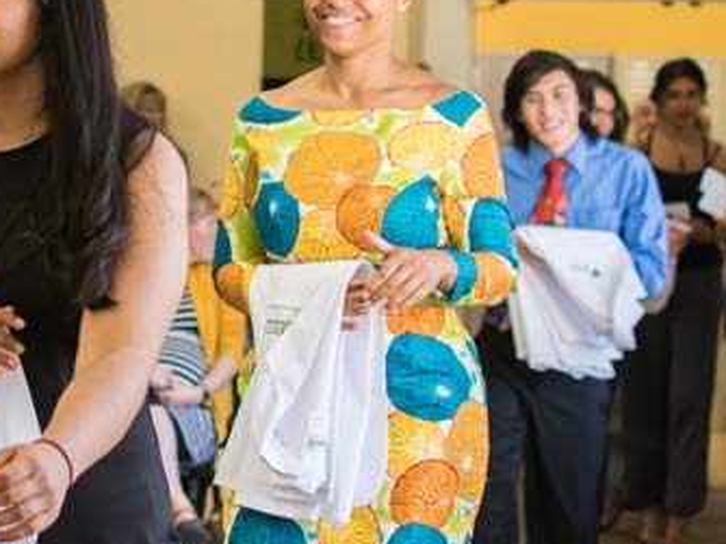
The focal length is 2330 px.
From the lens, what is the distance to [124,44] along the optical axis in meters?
9.95

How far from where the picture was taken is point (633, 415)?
26.7ft

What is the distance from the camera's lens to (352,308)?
12.4 feet

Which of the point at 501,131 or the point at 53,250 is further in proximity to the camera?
the point at 501,131

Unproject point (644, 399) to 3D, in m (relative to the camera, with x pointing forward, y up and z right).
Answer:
(8.09, -0.44, 0.97)

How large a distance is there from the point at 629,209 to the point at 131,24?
15.1 ft

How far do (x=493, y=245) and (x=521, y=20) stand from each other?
10.3 meters

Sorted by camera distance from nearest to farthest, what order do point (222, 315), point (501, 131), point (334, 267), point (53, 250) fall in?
point (53, 250)
point (334, 267)
point (222, 315)
point (501, 131)

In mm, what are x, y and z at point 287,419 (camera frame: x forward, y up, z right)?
(3778, -239, -123)

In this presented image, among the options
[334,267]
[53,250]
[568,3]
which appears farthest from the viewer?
[568,3]

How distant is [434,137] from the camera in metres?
3.86

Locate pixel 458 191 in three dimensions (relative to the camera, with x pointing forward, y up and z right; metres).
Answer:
(3.90, 0.13, 0.16)

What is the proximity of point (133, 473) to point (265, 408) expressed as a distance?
1451 millimetres

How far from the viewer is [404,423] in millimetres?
3880

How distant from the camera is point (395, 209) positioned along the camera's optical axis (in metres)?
3.87

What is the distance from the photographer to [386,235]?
388cm

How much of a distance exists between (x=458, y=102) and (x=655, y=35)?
1035 centimetres

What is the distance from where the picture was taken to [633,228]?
18.8 feet

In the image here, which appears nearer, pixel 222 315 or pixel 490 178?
pixel 490 178

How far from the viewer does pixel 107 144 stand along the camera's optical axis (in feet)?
7.65

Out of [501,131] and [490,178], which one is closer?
[490,178]

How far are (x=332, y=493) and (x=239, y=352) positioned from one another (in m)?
3.08

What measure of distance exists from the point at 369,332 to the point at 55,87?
154cm
